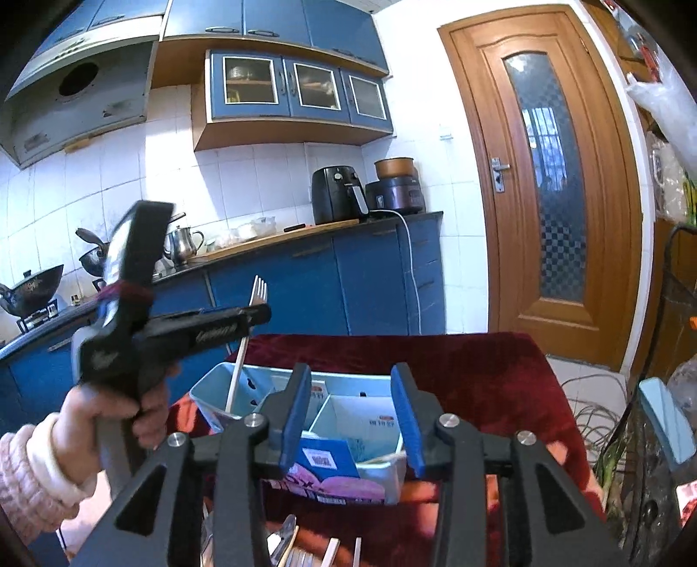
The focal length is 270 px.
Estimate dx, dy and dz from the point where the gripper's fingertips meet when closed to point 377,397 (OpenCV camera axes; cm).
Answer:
(2.2, 4.0, 7.6)

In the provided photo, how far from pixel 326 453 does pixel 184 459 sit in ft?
0.384

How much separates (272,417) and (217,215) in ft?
4.159

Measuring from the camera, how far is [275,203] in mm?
1299

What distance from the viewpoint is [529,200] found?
3.305 ft

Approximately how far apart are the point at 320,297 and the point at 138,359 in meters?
0.845

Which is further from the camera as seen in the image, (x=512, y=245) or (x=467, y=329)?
(x=467, y=329)

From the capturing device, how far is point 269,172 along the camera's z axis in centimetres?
124.5

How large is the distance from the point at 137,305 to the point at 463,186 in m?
1.482

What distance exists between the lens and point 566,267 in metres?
0.972

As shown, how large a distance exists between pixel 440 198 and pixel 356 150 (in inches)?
26.64

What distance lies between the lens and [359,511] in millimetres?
181

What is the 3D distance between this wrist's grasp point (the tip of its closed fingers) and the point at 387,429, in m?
0.119

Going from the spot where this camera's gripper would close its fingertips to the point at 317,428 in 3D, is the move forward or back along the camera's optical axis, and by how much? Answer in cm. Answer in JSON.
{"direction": "forward", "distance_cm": 6.9}

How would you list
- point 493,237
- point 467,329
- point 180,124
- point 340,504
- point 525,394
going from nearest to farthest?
point 340,504
point 525,394
point 180,124
point 493,237
point 467,329

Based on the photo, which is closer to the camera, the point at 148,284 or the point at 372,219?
the point at 148,284

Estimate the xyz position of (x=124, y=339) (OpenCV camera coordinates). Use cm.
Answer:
(-12.4, 2.0, 10.8)

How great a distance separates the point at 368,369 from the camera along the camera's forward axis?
404 millimetres

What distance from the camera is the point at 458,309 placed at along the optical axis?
1.529 metres

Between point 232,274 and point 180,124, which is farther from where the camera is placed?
point 180,124

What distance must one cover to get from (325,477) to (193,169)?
1.316 meters

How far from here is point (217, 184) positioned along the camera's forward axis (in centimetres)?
107.6

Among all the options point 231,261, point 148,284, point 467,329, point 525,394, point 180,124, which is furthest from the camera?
point 467,329

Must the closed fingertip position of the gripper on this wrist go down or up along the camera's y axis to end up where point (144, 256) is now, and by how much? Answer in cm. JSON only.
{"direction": "up", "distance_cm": 6.4}

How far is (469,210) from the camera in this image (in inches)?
50.22

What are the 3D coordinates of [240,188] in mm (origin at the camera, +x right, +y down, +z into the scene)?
(-537, -564, 1159)

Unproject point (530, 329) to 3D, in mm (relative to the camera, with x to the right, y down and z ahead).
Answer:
(970, 141, 1189)
